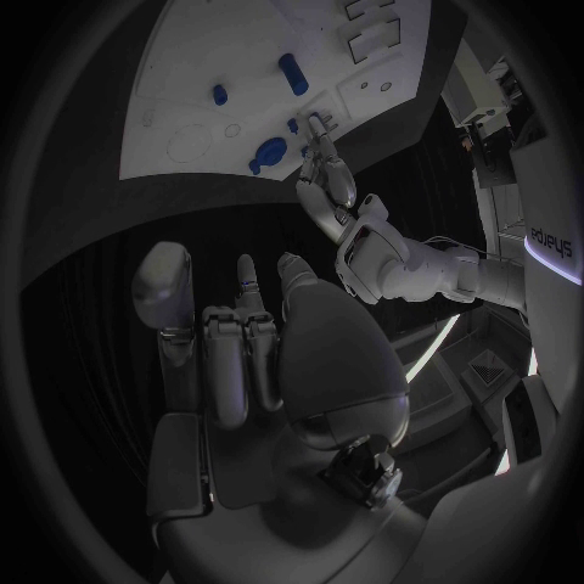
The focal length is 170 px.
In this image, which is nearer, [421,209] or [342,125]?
[342,125]

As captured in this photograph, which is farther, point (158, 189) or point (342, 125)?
point (342, 125)

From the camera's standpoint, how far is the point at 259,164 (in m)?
0.282

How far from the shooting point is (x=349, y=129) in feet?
0.952

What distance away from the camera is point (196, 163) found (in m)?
0.202

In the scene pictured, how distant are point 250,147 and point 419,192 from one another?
4.724 ft

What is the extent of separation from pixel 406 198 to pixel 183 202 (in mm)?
1483

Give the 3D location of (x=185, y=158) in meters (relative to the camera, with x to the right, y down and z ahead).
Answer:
(-0.149, -0.154, 0.179)

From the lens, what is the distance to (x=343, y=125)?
266 millimetres

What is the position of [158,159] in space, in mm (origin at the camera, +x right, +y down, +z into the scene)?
(-171, -139, 147)

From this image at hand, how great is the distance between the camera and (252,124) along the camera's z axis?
0.623 ft

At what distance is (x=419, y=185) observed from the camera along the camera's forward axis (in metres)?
0.981

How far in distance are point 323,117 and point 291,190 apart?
0.341 meters

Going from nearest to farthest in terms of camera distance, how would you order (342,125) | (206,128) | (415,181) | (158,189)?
(206,128), (158,189), (342,125), (415,181)

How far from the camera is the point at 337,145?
0.352 metres

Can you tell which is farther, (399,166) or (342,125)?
(399,166)

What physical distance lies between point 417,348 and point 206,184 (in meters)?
3.152

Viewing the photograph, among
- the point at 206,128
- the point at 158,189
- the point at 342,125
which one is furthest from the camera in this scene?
the point at 342,125

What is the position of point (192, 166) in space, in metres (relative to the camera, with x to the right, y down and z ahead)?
(-0.150, -0.158, 0.202)

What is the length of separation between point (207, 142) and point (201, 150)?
0.014 metres

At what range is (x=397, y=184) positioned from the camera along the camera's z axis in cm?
104.7

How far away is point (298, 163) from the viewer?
37.3 cm

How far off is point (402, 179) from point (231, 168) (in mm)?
1412
